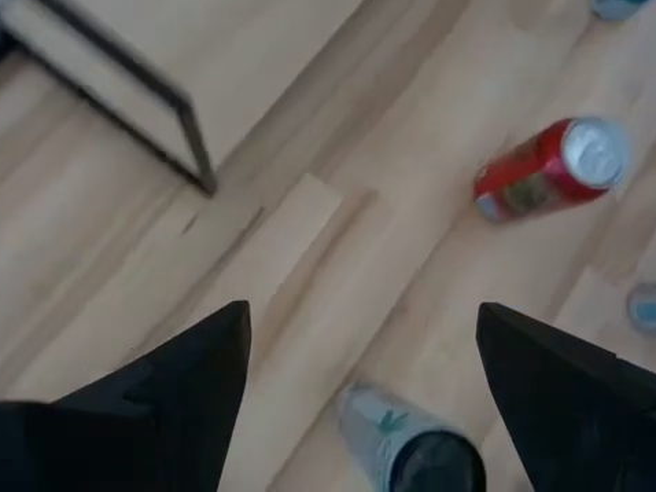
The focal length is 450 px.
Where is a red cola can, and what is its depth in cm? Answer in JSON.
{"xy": [560, 169], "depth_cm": 31.4}
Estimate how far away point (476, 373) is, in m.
0.41
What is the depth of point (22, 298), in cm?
34.5
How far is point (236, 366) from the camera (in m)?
0.09
